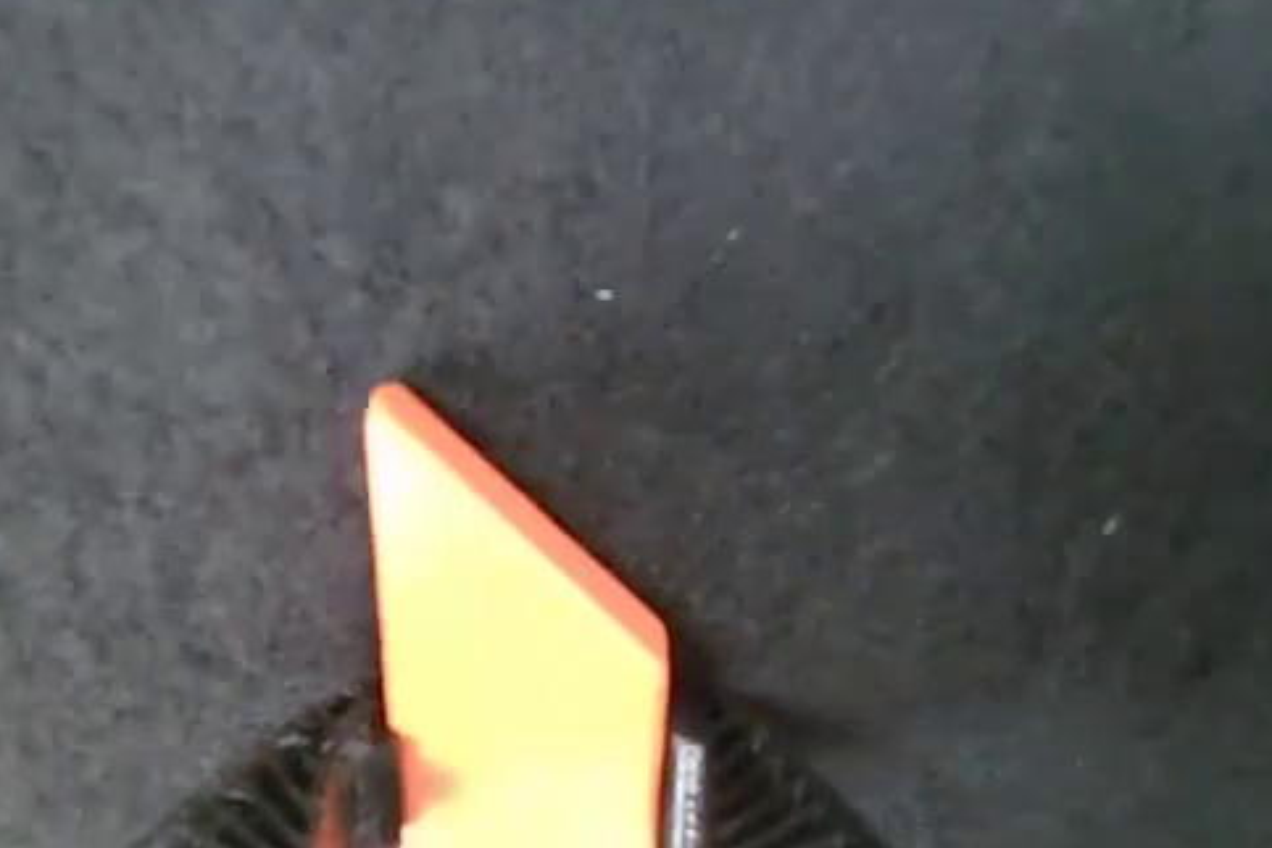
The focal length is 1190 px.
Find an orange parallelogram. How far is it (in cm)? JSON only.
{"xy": [522, 662], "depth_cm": 10.9}
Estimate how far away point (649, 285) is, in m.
0.093
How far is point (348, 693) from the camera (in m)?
0.115
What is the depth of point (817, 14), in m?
0.083
